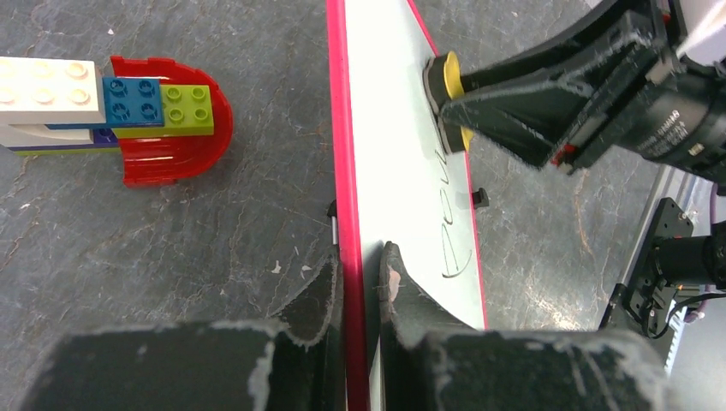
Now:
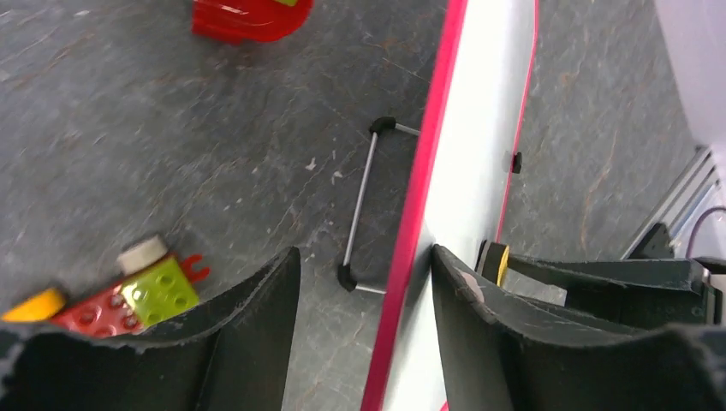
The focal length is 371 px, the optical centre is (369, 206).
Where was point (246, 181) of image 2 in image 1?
[216, 305]
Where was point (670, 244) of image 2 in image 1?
[684, 215]
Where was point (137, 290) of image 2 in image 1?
out of view
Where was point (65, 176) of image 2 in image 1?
[38, 361]
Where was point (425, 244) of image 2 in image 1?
moved
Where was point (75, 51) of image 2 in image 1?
[26, 242]
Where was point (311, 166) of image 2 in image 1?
[276, 269]
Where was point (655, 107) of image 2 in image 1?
hidden
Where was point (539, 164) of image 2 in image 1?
[513, 185]
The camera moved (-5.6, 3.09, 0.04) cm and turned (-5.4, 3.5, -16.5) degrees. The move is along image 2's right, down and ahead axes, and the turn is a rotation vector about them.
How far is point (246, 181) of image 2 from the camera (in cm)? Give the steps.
Match in image 1: (216, 305)
Lens distortion: small
Without the rotation = (216, 305) rotated by (5.4, -3.5, 16.5) degrees = (174, 220)
Parallax in x = 174 - 246 = -72 px
Pixels from centre = 174 - 369 = -195 px
Depth = (focal length · move right - pixels from centre · move ahead) / parallax = (371 · (-5.6) - (-195) · 0.04) / (-72) = (-2077.6 - (-7.8)) / (-72) = -2069.8 / (-72) = 28.7 cm
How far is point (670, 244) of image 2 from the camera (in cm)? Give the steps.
Match in image 1: (684, 215)
Lens distortion: small
Without the rotation = (684, 215) rotated by (5.4, -3.5, 16.5) degrees = (635, 262)
Parallax in x = 635 - 670 = -35 px
Pixels from centre = 635 - 369 = 266 px
Depth = (focal length · move right - pixels from centre · move ahead) / parallax = (371 · (-5.6) - 266 · 0.04) / (-35) = (-2077.6 - 10.64) / (-35) = -2088.24 / (-35) = 59.7 cm
